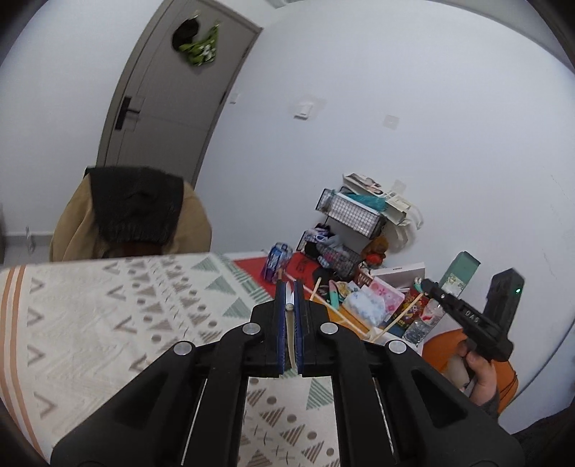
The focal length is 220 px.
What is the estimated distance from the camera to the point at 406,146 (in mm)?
785

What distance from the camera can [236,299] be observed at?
1.613ft

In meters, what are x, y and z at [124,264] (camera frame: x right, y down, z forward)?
(-0.380, 0.081, 0.409)

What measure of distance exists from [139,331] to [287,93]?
1.345m

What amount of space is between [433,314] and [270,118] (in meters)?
1.308

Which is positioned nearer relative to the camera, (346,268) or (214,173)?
(346,268)

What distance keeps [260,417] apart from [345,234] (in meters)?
0.818

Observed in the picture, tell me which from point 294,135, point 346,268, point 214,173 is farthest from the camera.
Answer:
point 214,173

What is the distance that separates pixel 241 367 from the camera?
61 mm

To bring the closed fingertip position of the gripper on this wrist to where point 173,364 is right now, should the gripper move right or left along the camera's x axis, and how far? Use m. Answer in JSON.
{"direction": "left", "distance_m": 0.036}

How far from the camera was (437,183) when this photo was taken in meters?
0.714

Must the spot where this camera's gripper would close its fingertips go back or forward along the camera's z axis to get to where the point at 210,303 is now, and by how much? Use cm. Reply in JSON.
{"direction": "forward", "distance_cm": 31.3}

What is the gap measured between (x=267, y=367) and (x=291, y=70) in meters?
1.494

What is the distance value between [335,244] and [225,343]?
811mm

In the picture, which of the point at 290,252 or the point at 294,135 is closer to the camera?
the point at 290,252

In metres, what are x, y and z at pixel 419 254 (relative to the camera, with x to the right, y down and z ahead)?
(0.527, 0.099, 0.768)

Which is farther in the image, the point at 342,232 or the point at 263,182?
the point at 263,182

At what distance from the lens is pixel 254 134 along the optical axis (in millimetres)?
1324

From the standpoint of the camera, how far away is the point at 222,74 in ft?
4.502

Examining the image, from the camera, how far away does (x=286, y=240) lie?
3.868 feet

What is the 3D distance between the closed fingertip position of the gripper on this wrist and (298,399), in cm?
31.6

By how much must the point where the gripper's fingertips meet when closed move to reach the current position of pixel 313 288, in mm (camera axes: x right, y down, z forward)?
(85, 156, 577)

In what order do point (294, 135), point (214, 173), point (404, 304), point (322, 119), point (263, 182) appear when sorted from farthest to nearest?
point (214, 173) → point (263, 182) → point (294, 135) → point (322, 119) → point (404, 304)

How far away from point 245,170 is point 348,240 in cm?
80.8

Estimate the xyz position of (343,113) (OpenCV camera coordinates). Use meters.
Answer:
(0.276, -0.572, 0.951)

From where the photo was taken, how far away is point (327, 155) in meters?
1.019

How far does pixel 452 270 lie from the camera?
2.027 ft
